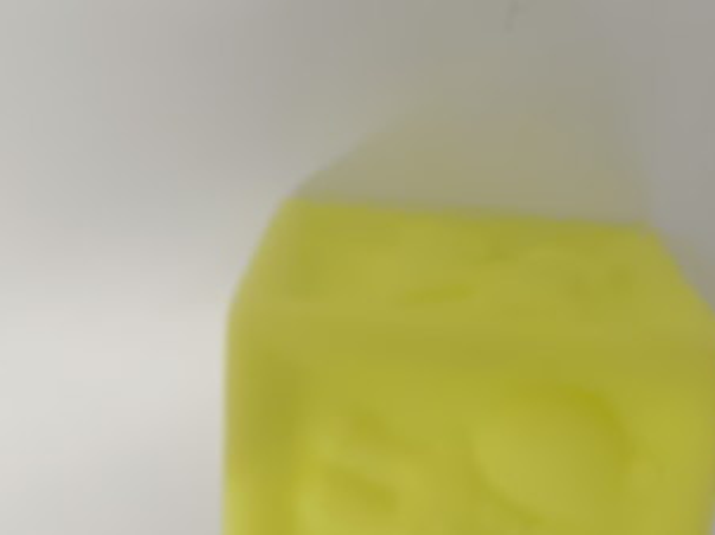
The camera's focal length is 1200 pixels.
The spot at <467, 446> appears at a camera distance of 12.9 cm.
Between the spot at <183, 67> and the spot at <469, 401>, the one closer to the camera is the spot at <469, 401>.
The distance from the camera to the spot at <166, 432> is 18.3 cm.
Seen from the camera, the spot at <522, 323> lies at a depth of 13.2 cm.
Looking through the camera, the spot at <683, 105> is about 16.7 cm away.
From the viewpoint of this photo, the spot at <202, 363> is 18.0 cm away.
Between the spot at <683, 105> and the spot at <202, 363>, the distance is 7.9 cm.
